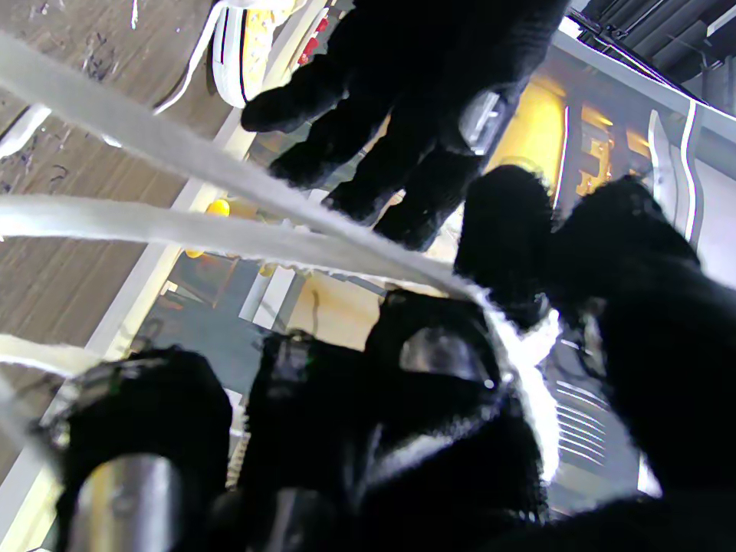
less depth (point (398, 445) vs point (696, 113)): point (398, 445)
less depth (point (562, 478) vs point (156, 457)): point (156, 457)
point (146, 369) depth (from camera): 6.6 centimetres
